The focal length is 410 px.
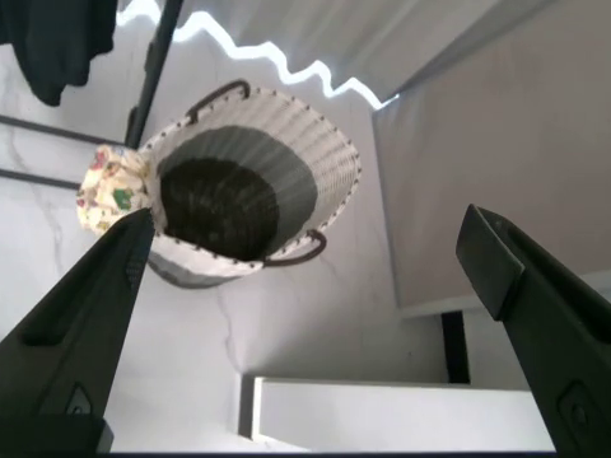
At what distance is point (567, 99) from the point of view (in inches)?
43.98

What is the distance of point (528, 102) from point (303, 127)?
0.699 metres

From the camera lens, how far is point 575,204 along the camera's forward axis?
1057 millimetres

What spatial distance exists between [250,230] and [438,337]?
823 millimetres

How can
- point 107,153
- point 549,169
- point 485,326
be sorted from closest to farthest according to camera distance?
point 107,153
point 549,169
point 485,326

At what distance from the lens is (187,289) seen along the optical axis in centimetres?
107.5

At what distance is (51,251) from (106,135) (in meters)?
0.348

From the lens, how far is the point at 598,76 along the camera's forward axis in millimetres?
1070

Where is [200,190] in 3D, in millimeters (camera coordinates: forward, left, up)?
(1125, 293, 108)

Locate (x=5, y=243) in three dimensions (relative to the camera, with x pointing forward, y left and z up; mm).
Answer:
(891, 692, -34)

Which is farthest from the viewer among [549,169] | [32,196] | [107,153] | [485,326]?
[485,326]

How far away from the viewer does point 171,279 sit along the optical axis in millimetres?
1027

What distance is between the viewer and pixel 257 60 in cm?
143.5

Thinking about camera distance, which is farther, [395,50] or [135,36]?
[395,50]

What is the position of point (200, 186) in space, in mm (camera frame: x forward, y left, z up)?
(1113, 290, 117)

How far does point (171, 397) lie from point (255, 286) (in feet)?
1.202

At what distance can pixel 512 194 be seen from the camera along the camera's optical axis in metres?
1.188

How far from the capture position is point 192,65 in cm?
128.9

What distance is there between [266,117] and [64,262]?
59.5cm

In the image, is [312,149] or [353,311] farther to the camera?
[353,311]

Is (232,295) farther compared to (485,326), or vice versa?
(485,326)

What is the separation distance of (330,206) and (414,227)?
0.614 meters

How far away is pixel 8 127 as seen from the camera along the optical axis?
96.0 centimetres
